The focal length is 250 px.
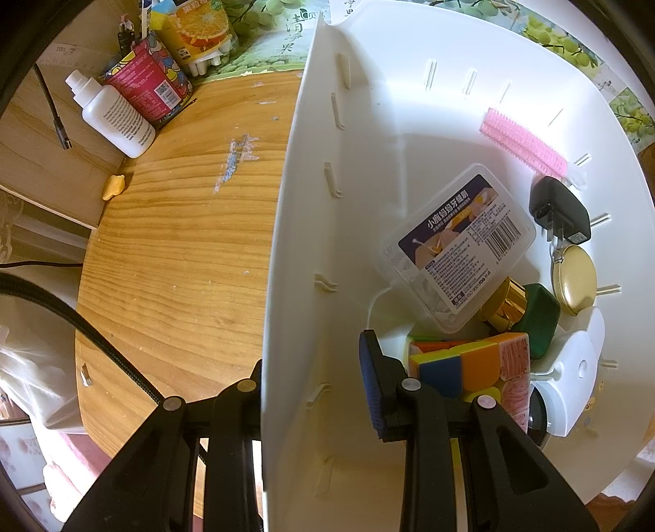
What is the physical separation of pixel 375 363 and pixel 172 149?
0.248 metres

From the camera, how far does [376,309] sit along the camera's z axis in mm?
142

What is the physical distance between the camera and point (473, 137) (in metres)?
0.155

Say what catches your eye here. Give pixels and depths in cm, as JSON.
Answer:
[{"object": "white bin", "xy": [409, 102], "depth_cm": 16.5}]

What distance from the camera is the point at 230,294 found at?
6.11 inches

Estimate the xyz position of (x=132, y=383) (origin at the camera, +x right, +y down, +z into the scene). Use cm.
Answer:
(-16.9, 9.5, 15.2)

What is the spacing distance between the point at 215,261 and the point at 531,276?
22.0 centimetres

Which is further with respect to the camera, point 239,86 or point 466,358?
point 239,86

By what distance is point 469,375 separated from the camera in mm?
81

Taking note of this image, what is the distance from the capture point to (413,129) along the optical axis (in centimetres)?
16.0

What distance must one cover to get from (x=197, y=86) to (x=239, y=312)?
0.268 m

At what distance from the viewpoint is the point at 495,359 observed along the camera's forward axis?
81mm

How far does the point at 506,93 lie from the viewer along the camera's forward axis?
14.1cm

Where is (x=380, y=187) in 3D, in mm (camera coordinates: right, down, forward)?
(34, -56, 155)

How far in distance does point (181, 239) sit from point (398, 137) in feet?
0.589

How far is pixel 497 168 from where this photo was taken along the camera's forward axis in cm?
14.9

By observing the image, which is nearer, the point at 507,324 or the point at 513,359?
the point at 513,359
